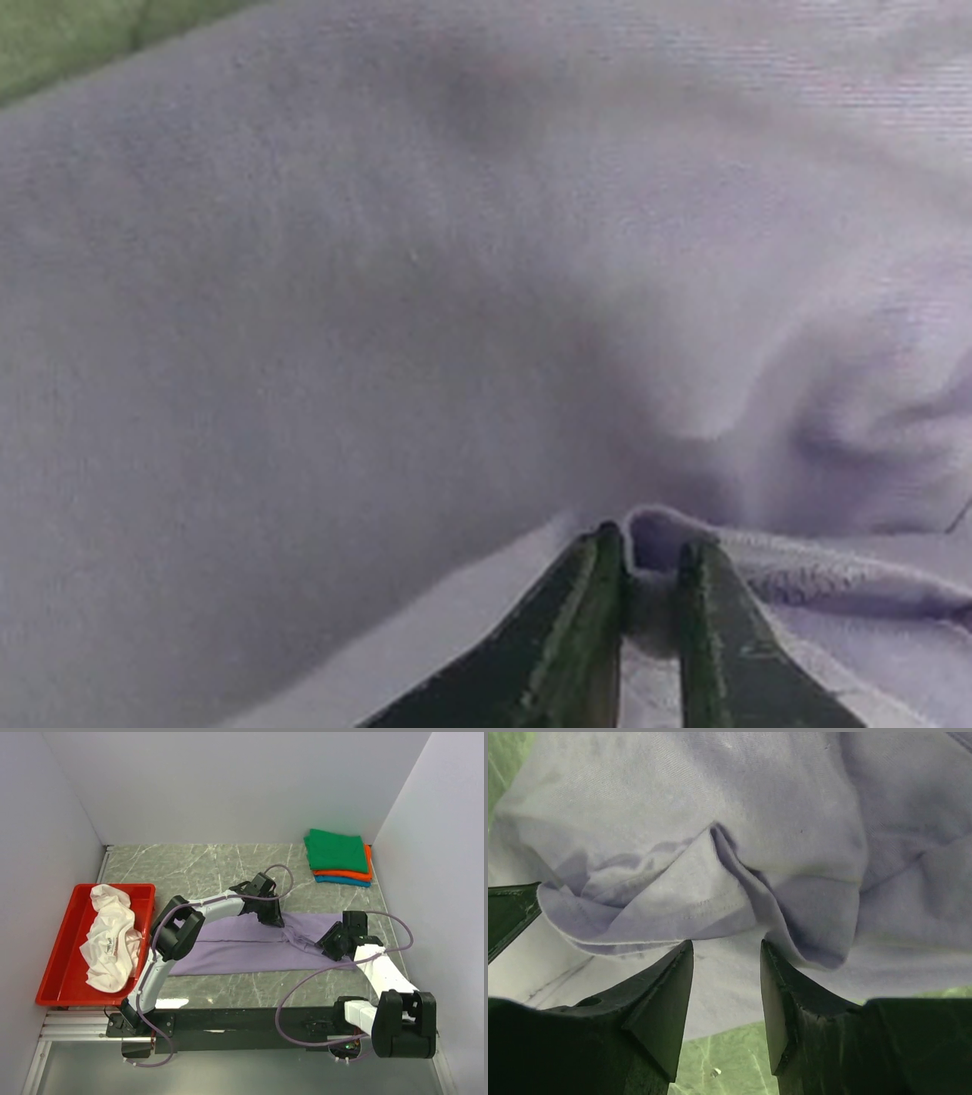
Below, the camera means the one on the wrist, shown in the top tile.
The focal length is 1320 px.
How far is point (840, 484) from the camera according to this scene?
19.4 cm

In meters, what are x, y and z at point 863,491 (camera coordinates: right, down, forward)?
(0.058, 0.020, 0.197)

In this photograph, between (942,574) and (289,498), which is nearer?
(289,498)

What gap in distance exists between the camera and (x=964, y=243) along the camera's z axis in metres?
0.185

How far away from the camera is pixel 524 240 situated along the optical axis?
0.498ft

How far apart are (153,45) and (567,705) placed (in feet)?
0.221

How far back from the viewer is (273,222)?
0.137 meters

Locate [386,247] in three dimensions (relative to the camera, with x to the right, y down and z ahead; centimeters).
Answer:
(-1.0, -1.2, 14.4)

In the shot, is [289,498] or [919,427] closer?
[289,498]

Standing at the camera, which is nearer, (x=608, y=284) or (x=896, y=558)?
(x=608, y=284)

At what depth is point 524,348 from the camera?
0.519 feet

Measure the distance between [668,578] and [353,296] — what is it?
0.058 m

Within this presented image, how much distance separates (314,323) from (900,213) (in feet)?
0.273

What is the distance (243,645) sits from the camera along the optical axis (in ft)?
0.507

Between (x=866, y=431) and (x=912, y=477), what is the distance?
1.6 cm

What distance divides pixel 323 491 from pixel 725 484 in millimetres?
59

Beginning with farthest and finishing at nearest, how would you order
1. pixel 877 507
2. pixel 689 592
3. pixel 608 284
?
pixel 877 507, pixel 608 284, pixel 689 592

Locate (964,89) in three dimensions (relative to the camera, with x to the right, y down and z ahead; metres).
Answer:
(0.063, -0.036, 0.167)

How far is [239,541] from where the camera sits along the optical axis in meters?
0.149

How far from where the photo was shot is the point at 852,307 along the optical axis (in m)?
0.180

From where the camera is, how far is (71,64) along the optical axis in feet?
0.389

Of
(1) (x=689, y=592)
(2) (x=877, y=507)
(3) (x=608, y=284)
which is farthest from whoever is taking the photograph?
(2) (x=877, y=507)
